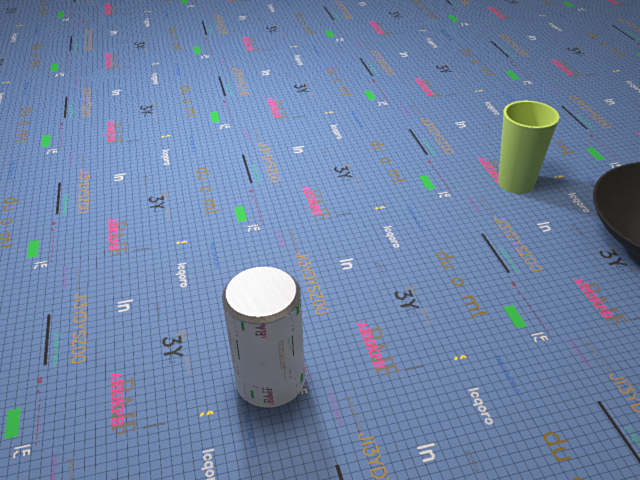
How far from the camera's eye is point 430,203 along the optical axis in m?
0.835

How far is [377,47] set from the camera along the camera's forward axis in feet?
3.898

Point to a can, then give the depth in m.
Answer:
(265, 335), 0.536 m

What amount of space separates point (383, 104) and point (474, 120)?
0.143m

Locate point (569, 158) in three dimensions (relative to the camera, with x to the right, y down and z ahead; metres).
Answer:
(0.344, -0.112, 0.906)

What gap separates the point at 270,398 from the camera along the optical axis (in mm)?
591

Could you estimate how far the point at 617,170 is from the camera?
31.82 inches

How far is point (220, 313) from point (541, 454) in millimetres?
341

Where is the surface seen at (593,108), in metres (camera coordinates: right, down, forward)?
(0.419, -0.202, 1.009)

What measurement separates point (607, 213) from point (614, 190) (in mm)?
41

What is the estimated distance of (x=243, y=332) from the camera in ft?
1.763

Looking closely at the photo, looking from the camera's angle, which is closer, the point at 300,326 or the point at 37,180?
the point at 300,326

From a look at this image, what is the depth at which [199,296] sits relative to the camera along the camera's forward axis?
2.349ft

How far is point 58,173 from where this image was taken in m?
0.901

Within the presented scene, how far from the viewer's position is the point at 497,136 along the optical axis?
953 mm

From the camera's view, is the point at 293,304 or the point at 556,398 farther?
the point at 556,398

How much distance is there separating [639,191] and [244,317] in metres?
0.555

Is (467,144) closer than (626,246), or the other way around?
(626,246)
